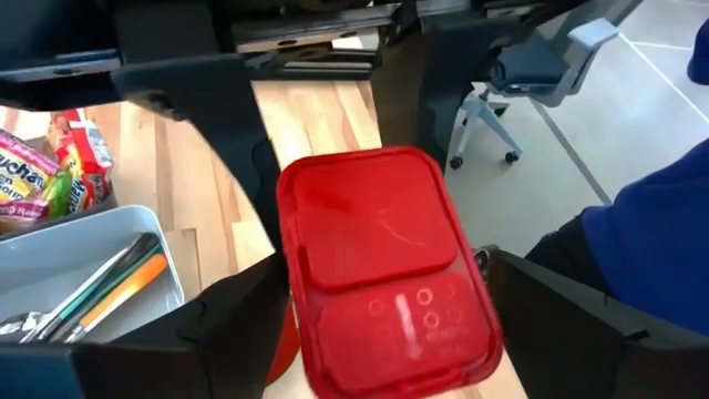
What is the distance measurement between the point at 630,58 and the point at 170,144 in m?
3.98

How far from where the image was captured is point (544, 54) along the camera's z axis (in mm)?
1645

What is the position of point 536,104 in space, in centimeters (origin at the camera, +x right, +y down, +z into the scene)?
(120.0, -65.8, 238.9)

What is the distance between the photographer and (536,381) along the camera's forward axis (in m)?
0.08

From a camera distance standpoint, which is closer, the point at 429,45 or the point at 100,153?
the point at 429,45

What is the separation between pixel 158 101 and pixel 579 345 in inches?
4.30

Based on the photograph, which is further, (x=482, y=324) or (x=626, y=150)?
(x=626, y=150)

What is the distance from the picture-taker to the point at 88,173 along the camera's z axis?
1.144ft

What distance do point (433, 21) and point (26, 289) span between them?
0.48m

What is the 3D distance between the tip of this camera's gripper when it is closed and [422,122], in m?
0.05

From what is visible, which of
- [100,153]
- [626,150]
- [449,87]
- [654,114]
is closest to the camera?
[449,87]

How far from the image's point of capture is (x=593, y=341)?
0.07 meters

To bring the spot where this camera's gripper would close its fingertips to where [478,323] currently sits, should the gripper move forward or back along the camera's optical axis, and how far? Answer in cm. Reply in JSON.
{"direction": "back", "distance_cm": 2.8}

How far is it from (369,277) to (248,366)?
0.106 ft

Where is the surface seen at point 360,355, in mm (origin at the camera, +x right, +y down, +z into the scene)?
(1, 32, 76)

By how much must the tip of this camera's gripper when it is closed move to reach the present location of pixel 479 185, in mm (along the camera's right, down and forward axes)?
(617, -108, 1738)

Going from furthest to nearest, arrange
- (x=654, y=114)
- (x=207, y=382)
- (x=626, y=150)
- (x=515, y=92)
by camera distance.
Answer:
1. (x=654, y=114)
2. (x=626, y=150)
3. (x=515, y=92)
4. (x=207, y=382)

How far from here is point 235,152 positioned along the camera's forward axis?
0.321ft

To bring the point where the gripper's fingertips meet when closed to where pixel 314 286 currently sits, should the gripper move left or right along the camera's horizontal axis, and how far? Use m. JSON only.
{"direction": "left", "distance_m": 0.020}

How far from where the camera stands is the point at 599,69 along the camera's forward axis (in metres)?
2.90

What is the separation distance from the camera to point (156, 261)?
0.39 metres

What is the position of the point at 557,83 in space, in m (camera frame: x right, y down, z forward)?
(0.898, -0.535, 1.596)

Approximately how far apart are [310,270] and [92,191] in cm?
37.9

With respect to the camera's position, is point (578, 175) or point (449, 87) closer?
point (449, 87)

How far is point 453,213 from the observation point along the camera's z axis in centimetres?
9.3

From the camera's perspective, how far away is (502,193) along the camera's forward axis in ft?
6.11

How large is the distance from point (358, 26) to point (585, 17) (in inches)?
72.33
